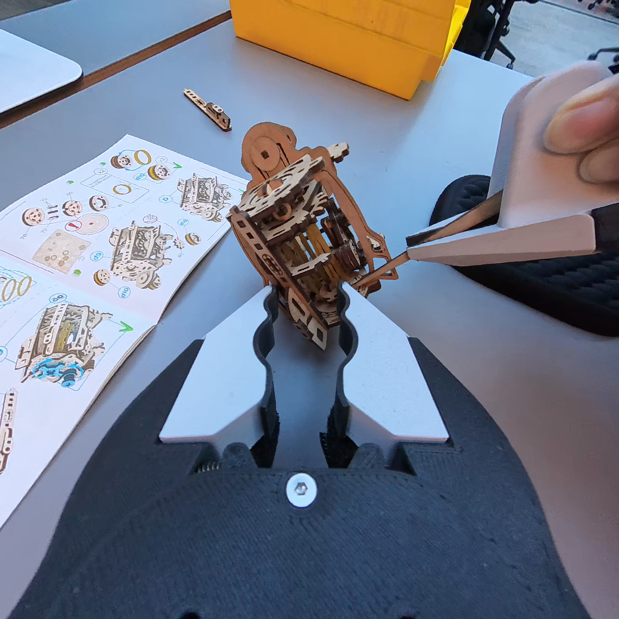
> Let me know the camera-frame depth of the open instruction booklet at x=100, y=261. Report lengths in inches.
The camera is 7.0 in from the open instruction booklet at x=100, y=261.
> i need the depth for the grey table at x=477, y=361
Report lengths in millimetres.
It's 184 mm away.
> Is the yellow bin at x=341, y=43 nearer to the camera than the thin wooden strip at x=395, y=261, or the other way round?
Should be the thin wooden strip.
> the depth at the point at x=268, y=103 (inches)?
Close to 11.8 in.
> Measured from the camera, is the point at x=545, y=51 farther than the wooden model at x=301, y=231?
yes
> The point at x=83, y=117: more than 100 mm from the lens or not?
yes
